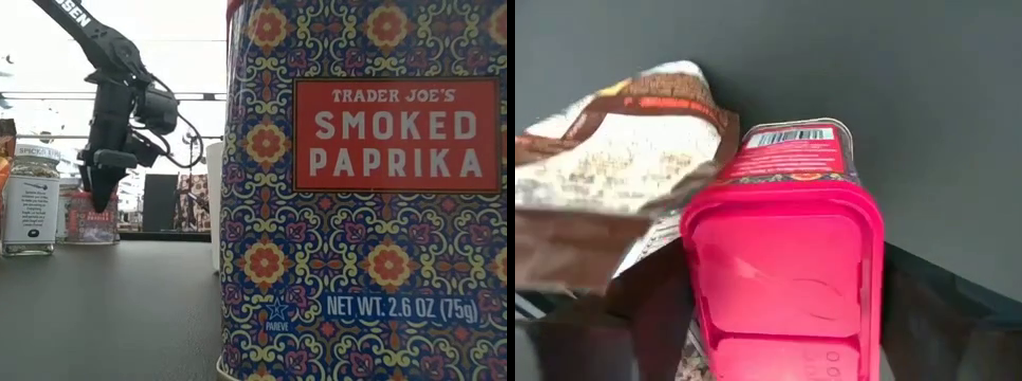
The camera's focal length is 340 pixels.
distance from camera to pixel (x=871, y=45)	13 centimetres
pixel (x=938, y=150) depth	15 centimetres
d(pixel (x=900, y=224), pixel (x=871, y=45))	8 centimetres
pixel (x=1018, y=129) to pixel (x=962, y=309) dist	11 centimetres
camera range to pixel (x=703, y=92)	12 centimetres
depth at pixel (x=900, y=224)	16 centimetres
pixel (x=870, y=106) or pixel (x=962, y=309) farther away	Pixel (x=870, y=106)
